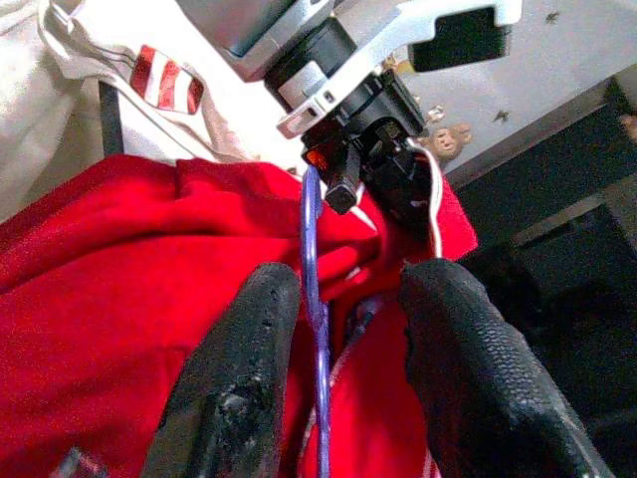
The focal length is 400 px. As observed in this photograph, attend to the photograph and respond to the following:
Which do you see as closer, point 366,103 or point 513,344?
point 513,344

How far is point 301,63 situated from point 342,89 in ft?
0.071

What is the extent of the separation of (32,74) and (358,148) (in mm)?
295

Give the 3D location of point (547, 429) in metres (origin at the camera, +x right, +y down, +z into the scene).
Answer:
(0.030, 0.026, 0.053)

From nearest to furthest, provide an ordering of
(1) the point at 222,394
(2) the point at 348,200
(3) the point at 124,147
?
(1) the point at 222,394 < (2) the point at 348,200 < (3) the point at 124,147

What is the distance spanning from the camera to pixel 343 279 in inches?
8.30

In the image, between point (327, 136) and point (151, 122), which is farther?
point (151, 122)

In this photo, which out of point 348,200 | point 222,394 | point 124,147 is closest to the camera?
point 222,394

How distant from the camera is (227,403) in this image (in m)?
0.059

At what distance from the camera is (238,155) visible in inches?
14.45

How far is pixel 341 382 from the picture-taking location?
18.5cm

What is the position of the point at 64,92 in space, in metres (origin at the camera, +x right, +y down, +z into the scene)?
(-0.224, -0.127, 0.353)

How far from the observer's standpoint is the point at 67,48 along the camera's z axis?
274 mm

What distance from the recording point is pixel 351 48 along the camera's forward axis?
18.3 cm

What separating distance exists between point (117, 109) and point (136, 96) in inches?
0.75

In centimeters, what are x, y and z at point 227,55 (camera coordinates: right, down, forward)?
(-4.1, -8.1, 18.0)

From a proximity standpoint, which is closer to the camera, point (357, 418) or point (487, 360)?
point (487, 360)

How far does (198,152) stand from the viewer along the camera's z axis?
337mm

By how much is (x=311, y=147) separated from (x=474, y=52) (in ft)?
0.288

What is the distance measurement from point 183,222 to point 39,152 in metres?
0.294

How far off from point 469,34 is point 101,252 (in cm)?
19.6

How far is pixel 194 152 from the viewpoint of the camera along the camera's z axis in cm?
33.4

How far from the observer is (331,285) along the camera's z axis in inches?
8.25
